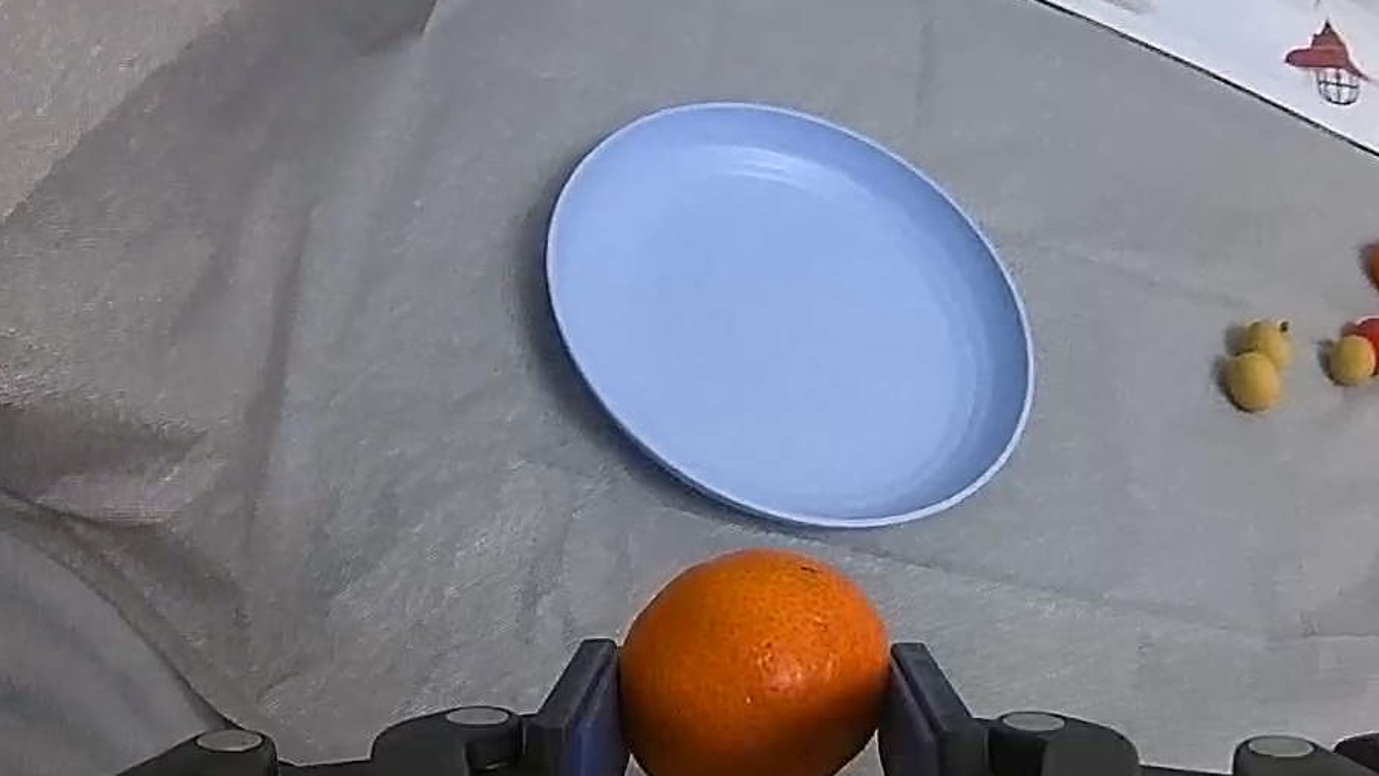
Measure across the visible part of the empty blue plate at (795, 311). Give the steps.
Actual size: about 19.6 cm
Edge pixels: (571, 174), (1003, 462)
Size in the image = sqrt((1003 - 571)^2 + (462 - 174)^2) = 519 px
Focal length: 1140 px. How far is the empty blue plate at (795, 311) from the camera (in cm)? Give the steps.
Distance = focal length * actual size / size in the image = 1140 * 19.6 / 519 = 43.1 cm
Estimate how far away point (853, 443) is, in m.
0.423
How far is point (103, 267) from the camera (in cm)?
25.2
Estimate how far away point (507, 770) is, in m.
0.100
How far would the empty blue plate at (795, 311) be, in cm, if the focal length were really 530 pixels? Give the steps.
Distance = focal length * actual size / size in the image = 530 * 19.6 / 519 = 20.0 cm
